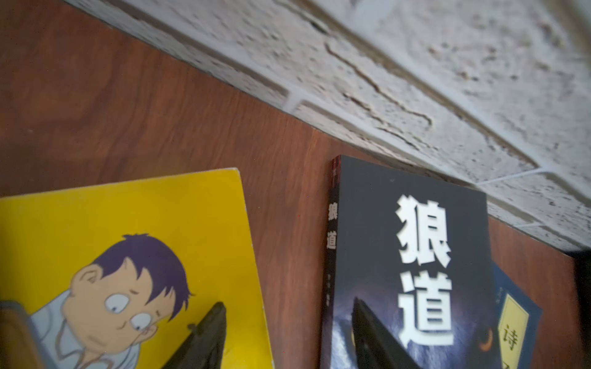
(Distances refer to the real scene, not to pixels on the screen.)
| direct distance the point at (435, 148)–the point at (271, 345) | 17.1 centimetres |
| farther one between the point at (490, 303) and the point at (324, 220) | the point at (490, 303) |
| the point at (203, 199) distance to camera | 9.6 centimetres |
